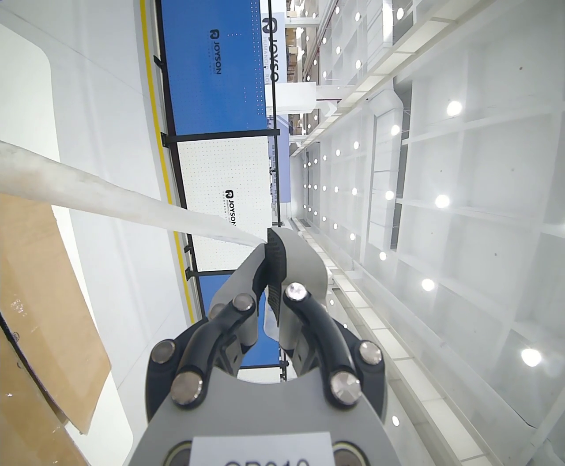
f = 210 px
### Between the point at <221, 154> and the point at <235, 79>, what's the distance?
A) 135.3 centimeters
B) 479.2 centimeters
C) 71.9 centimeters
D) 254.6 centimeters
C

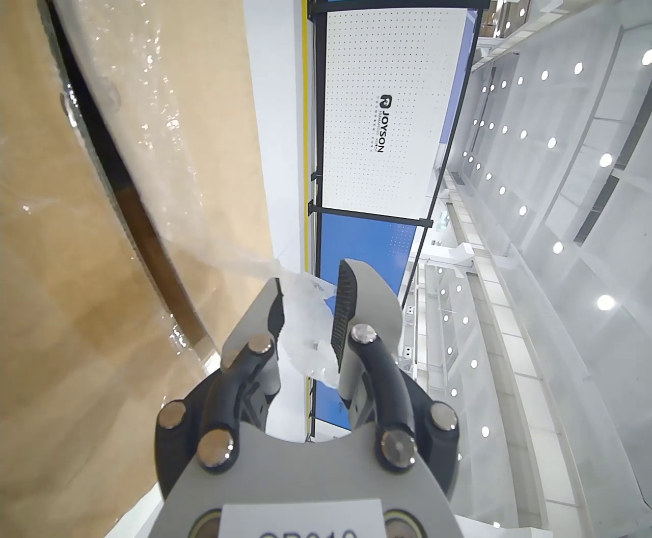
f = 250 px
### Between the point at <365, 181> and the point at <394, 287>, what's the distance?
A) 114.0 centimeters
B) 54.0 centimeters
A

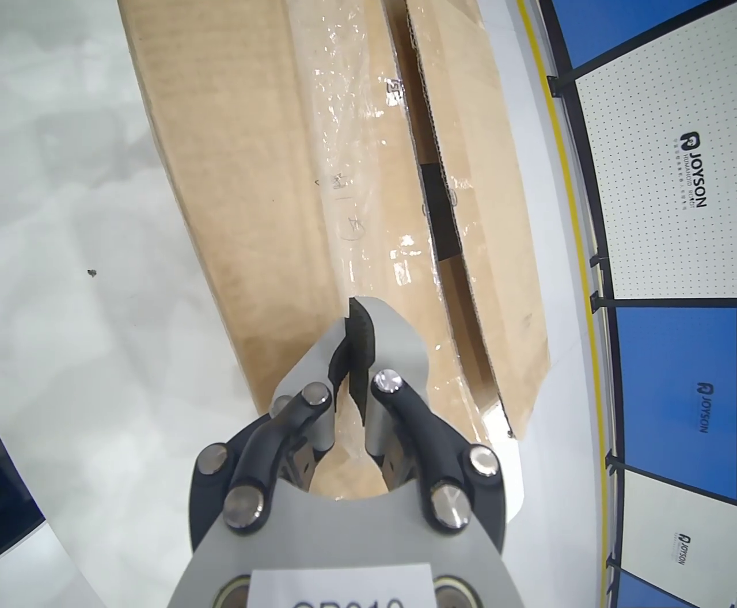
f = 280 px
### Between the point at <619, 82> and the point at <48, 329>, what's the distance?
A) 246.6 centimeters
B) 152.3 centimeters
A

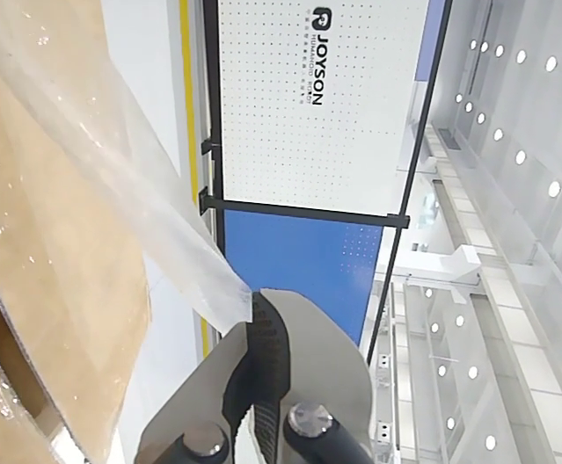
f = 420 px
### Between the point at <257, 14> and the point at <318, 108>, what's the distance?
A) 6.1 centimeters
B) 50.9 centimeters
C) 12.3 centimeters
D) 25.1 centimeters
B

